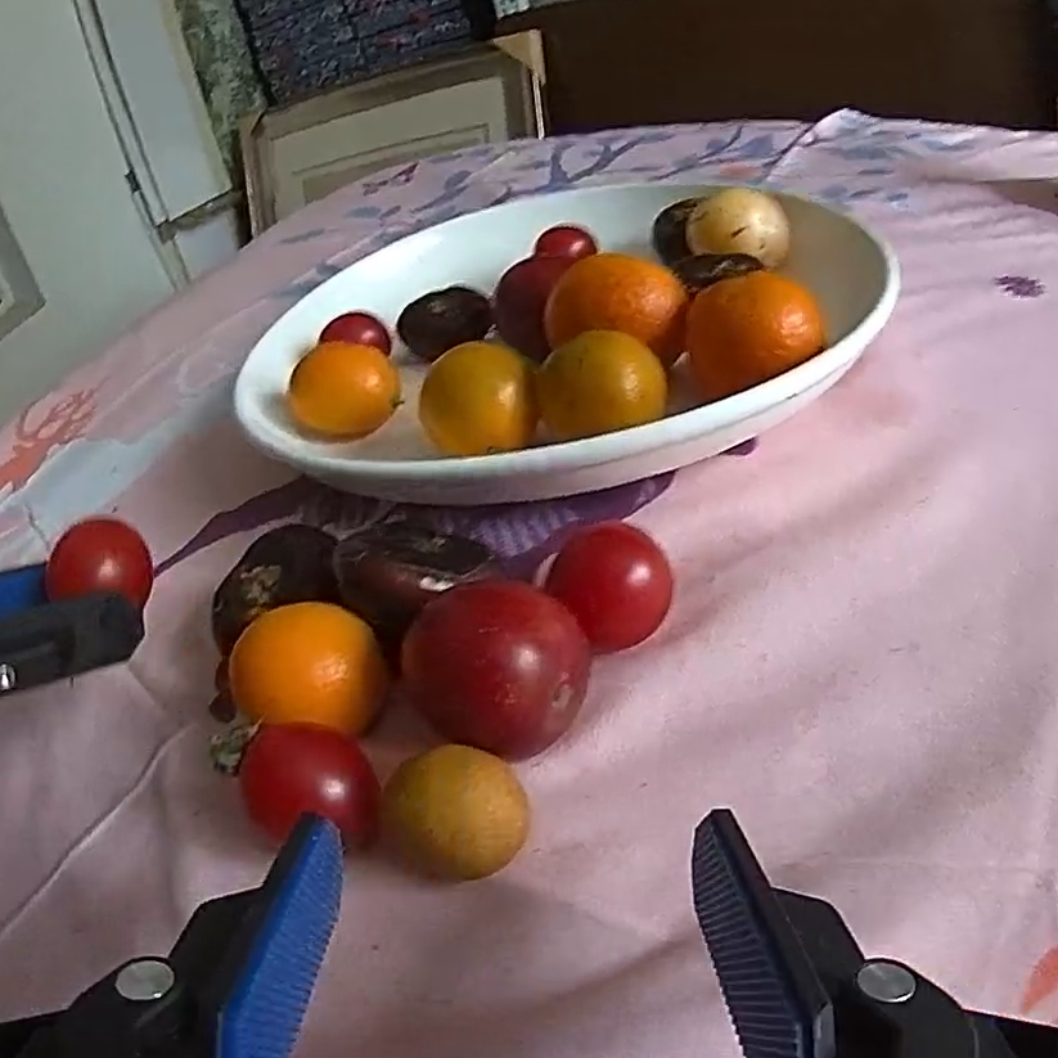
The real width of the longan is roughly 1.1 inches.
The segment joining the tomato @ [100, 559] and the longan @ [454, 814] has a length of 4.2 inches.
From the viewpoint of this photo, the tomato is 6.8 inches away.
